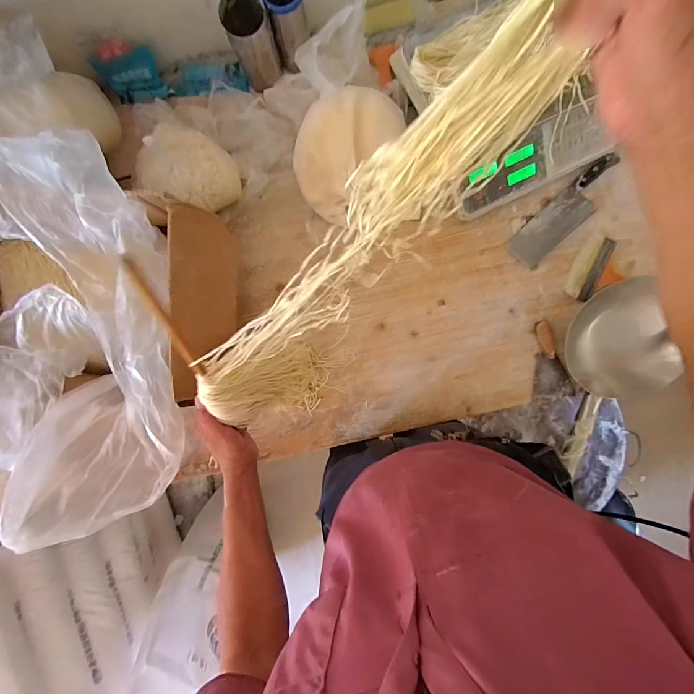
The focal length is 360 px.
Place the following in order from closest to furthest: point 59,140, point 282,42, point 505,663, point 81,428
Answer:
point 505,663
point 59,140
point 81,428
point 282,42

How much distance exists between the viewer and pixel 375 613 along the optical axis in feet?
0.86

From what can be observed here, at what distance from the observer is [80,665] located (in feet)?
2.85

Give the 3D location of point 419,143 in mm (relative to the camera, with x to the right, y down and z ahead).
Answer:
(66, -185, 324)

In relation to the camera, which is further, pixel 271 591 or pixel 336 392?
pixel 336 392

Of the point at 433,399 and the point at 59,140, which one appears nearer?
the point at 59,140

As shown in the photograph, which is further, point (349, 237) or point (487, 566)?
point (349, 237)

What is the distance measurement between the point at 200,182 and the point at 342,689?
698 millimetres

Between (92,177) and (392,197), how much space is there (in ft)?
1.30

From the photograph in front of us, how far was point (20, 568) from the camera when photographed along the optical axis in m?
0.78

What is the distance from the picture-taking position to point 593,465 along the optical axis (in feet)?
3.46

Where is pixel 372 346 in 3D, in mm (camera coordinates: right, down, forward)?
(54, -1, 749)

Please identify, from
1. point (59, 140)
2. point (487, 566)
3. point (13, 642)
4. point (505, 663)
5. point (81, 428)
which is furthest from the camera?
point (13, 642)

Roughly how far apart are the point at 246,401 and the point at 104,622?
0.93 metres

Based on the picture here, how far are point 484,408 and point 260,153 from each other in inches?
27.28

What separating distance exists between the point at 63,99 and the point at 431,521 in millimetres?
797

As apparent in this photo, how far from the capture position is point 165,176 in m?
0.63

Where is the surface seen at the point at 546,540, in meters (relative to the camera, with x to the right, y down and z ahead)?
(0.150, 0.145, 0.267)

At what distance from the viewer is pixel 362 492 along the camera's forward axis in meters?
0.45

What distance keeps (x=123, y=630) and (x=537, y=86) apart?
147.6 centimetres

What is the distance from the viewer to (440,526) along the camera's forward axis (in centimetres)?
31.4

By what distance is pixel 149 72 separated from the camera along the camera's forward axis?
662 millimetres

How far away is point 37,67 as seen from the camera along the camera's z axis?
498mm
